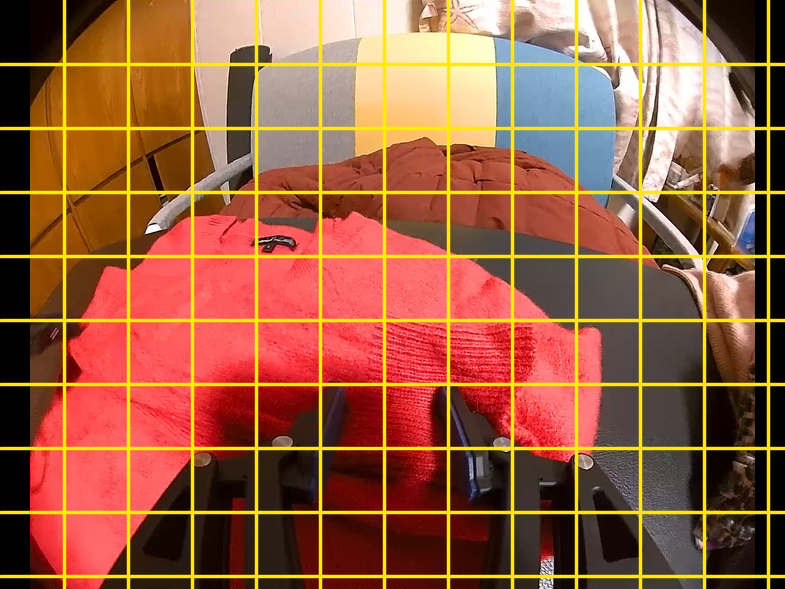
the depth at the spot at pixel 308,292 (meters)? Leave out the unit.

0.174

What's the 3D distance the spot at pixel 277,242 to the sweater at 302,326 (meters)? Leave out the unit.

0.122

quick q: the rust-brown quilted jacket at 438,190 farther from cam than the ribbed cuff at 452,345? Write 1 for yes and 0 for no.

1

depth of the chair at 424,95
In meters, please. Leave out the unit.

0.552

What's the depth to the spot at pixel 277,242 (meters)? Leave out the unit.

0.232

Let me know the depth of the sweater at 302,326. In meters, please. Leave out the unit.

0.151

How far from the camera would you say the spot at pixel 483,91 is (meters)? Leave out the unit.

0.512

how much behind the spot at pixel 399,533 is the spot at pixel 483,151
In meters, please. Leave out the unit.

0.385

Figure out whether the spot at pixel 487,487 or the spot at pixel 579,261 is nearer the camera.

spot at pixel 487,487

